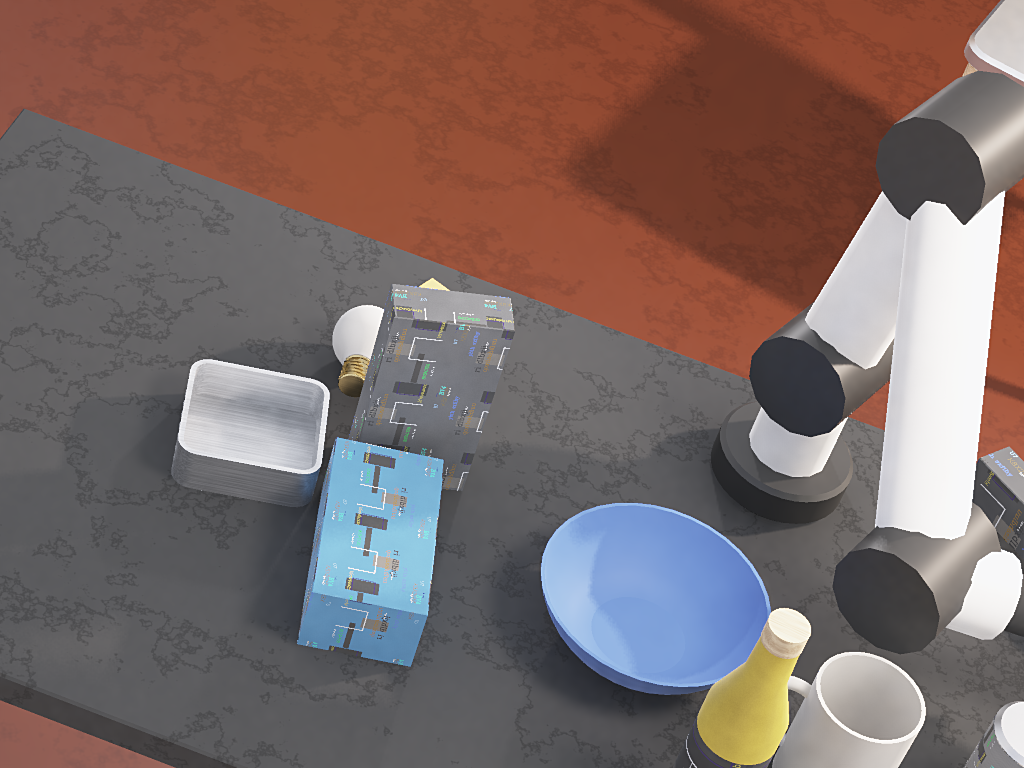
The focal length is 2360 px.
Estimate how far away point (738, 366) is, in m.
3.325
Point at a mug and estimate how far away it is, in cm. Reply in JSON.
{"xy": [860, 707], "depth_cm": 179.8}
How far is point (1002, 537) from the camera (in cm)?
204.7
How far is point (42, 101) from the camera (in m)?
3.373
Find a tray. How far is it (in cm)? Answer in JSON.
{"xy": [251, 433], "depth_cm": 191.5}
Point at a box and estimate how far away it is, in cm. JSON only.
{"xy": [372, 553], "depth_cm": 177.3}
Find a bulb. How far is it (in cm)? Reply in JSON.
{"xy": [355, 345], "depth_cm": 195.8}
